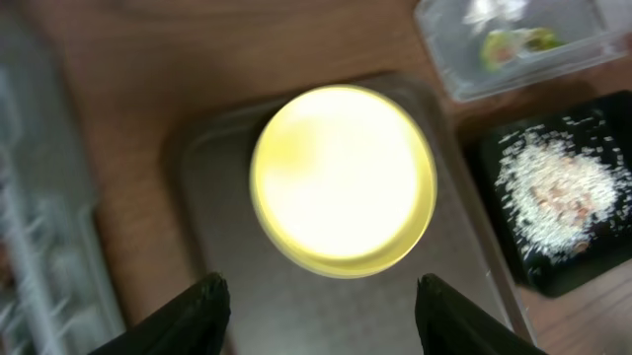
> Left or right: which way does the yellow plate at (x=343, y=176) travel to reach the black tray at (x=551, y=277) in this shot?
right
> To put the brown tray at (x=303, y=314) at the yellow plate at (x=343, y=176), which way in the frame must it move? Answer with up or down.
up
> i want the black tray at (x=551, y=277) where the brown tray at (x=303, y=314) is. how far left/right, up/down and forward/back in camera terms?
0.276 meters left; 0.015 meters down; 0.059 meters back
> Is the yellow plate at (x=343, y=176) narrow enough to fit between the fingers when they open to 0.09 meters?
no
